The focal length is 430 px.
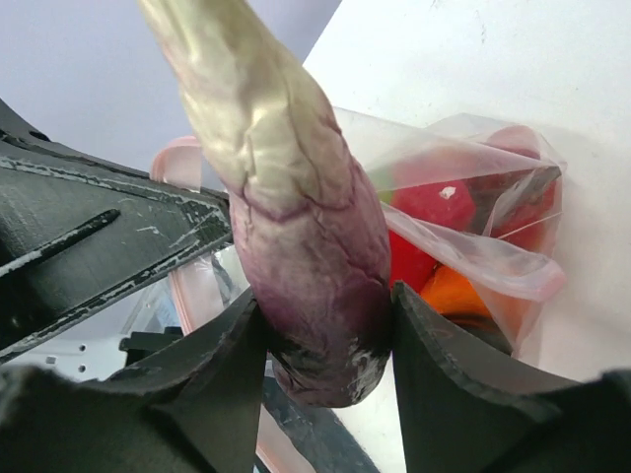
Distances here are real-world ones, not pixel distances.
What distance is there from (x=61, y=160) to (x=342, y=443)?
0.337 meters

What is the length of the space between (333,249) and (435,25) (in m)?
0.446

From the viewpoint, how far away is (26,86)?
0.497 meters

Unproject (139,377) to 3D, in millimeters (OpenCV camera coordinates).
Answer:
(-29, 23, 70)

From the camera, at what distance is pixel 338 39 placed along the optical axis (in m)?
0.562

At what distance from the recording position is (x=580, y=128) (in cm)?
32.3

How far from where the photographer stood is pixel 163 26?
75 mm

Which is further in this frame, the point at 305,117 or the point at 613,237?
the point at 613,237

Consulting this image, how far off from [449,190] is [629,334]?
0.169 m

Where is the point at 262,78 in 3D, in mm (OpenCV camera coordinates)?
(-10, -30, 81)

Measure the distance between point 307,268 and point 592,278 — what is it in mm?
271

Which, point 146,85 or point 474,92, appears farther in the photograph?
point 146,85

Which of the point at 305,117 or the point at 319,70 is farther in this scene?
the point at 319,70

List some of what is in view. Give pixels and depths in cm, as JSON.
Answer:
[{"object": "eggplant", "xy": [311, 236], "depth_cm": 10.0}]

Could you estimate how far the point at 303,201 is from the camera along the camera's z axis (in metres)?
0.094

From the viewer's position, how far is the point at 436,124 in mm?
415

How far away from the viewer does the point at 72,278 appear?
11.8cm

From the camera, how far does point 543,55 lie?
0.363 metres
